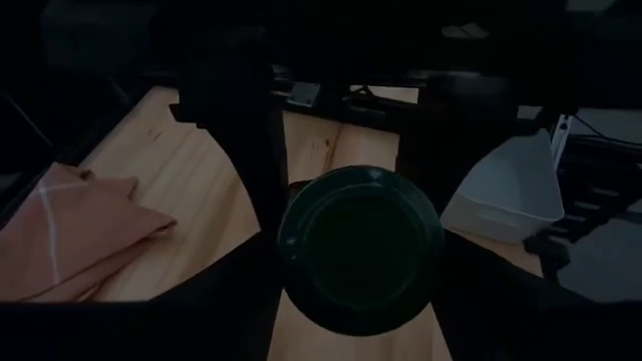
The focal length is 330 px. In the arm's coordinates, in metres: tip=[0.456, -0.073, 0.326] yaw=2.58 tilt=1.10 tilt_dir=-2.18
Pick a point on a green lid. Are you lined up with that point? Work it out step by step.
Green lid: pixel (361, 246)
Spot straight below the gripper: (353, 240)
Offset right in the image ≈ -0.003 m
Offset up in the image ≈ -0.015 m
Image right, in the arm's axes = (cos(yaw), sin(yaw)) = (cos(2.58), sin(2.58)) = (-0.846, 0.533)
Image up, in the arm's axes = (-sin(yaw), cos(yaw)) = (-0.533, -0.846)
Move = offset right × image right + offset up × image up = -0.003 × (-0.846, 0.533) + (-0.015) × (-0.533, -0.846) = (0.011, 0.011) m
Goal = tip + move = (0.456, -0.073) + (0.011, 0.011) = (0.467, -0.062) m
Distance to move = √(0.011² + 0.011²) = 0.016 m
Lined up (within 0.02 m)? 0.016 < 0.02, so yes
